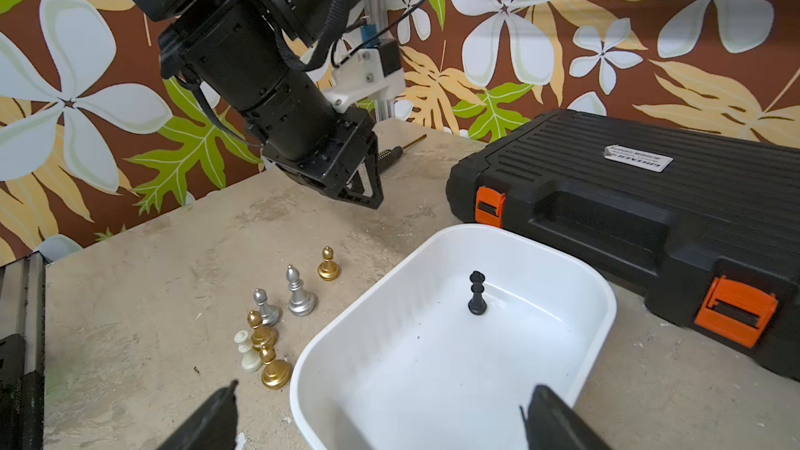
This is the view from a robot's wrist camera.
Query: With scissors working down from the picture's top, which of the silver pawn located at [304, 300] or the black toolcase located at [735, 226] do they reach first?
Result: the black toolcase
Query: If a scanner moves across this frame left to right, which of the black toolcase located at [735, 226] or the silver pawn located at [304, 300] gets scanned earlier?
Result: the silver pawn
Query: Splitting the image down the middle and listing items per half, on which half's list, right or left, does the black toolcase located at [735, 226] appear?
Result: right
